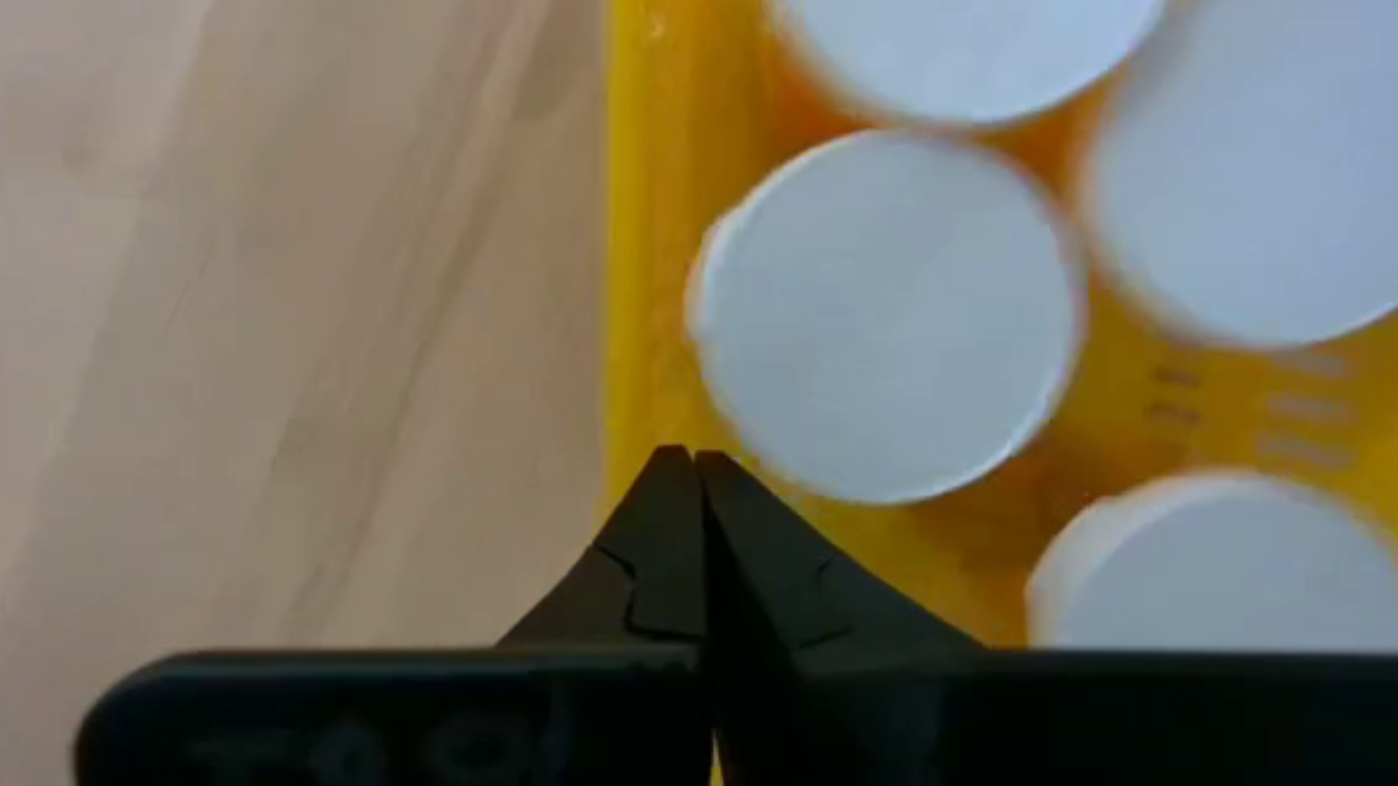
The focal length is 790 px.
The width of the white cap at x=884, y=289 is 4.6 cm.
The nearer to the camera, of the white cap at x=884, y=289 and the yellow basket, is the white cap.
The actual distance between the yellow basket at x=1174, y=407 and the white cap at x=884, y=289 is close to 9.8 cm.
